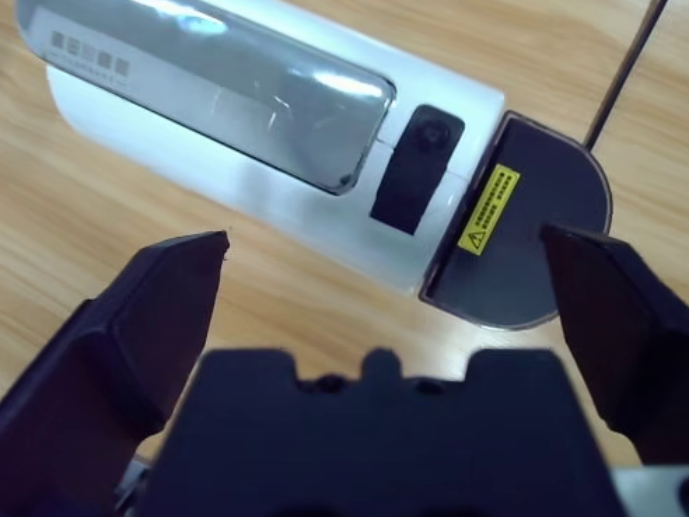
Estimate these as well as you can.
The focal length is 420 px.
From the camera, how far is the point at (x=86, y=206), in inches?
Maybe 17.1in.
Calculate the distance from the point at (x=328, y=271) to the point at (x=240, y=192). (in inches)
Roughly 8.1in in a straight line.
Estimate the camera's range to the point at (x=656, y=252). (in inches)
Its depth is about 13.1in.
distance the point at (x=677, y=213) and the point at (x=115, y=31)
(in inches)
Around 16.1in.
